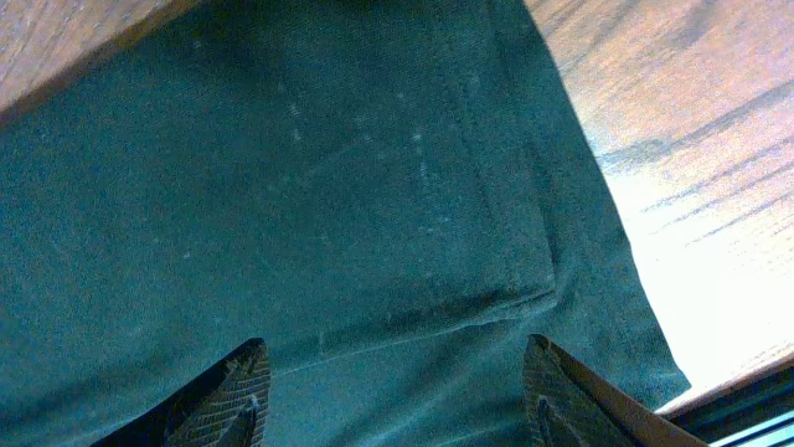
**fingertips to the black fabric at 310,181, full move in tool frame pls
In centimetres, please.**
left by 3.2, up by 2.0, forward by 7.7

